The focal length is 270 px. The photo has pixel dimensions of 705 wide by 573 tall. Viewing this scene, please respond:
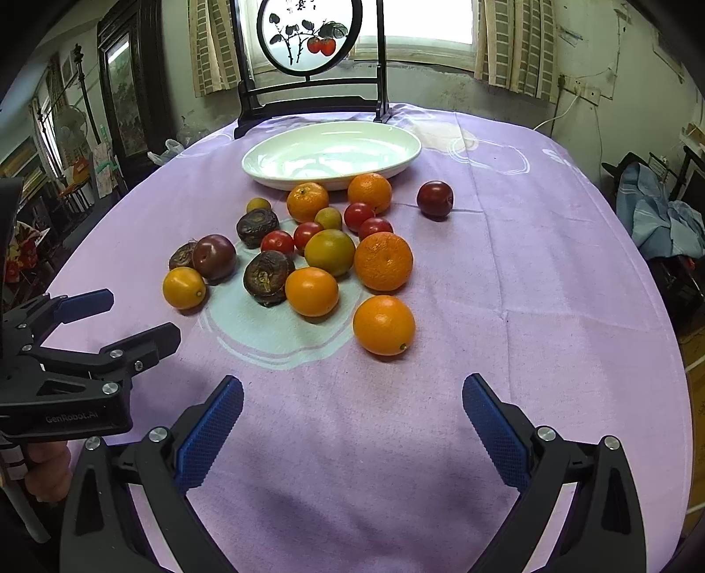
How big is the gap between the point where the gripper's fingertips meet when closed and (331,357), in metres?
0.05

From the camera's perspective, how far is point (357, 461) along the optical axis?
0.13 metres

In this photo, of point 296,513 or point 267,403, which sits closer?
point 296,513

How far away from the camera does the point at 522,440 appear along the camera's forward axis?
0.206ft

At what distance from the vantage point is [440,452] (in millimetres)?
132

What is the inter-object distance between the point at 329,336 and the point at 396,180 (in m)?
0.24

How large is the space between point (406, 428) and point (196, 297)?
18.4 cm

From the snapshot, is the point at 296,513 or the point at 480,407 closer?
the point at 480,407

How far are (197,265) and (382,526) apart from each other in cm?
23.5

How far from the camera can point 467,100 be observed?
0.84 m

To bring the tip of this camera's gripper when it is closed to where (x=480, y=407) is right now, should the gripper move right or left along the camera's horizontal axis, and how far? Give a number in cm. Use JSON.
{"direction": "right", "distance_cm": 4.9}

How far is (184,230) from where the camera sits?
0.941ft

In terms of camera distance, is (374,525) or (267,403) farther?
(267,403)

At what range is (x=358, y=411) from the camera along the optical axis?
15.2cm

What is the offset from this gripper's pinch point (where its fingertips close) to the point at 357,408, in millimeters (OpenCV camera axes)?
(1, 28, 24)

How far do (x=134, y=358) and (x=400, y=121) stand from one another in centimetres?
61.1

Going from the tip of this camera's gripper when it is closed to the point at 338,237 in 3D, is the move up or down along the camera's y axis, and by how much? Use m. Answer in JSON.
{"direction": "up", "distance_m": 0.084}

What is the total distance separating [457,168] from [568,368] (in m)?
0.31

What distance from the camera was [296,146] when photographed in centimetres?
40.5

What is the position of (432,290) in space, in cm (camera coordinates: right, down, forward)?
(6.1, -0.7, 20.6)

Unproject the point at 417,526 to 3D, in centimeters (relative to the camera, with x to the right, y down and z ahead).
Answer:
(3.4, 12.1, 10.5)

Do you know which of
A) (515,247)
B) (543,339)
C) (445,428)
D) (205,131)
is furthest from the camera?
(205,131)

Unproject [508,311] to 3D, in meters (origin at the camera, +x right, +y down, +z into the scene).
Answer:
(0.121, 0.009, 0.189)

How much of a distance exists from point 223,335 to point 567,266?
323 mm

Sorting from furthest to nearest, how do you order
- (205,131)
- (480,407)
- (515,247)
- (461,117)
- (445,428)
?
(205,131), (461,117), (515,247), (445,428), (480,407)

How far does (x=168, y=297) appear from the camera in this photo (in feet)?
0.62

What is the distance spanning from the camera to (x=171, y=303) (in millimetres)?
191
